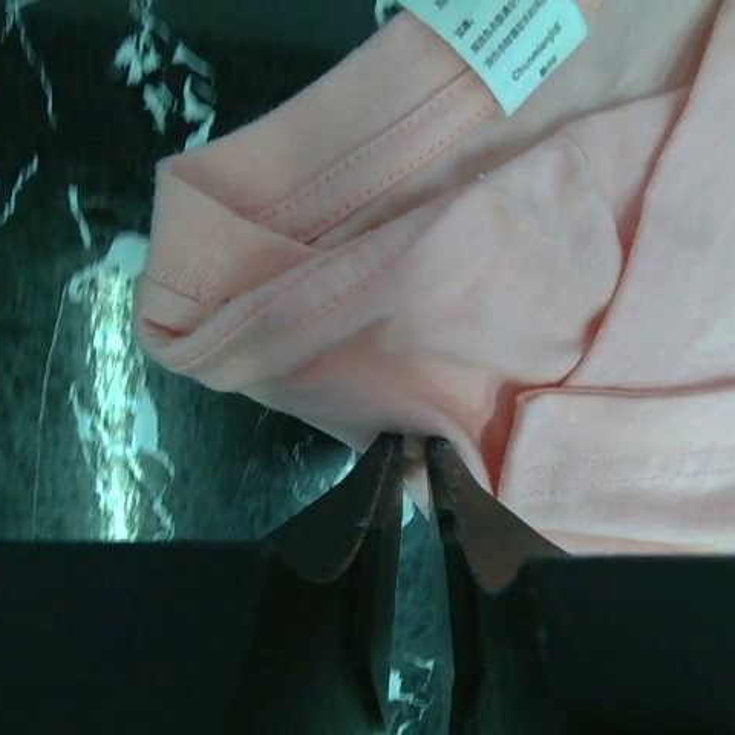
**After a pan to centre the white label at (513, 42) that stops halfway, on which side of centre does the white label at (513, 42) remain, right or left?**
Right.

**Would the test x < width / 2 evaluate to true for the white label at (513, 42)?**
No.

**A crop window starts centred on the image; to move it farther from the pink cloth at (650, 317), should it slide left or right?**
Left.

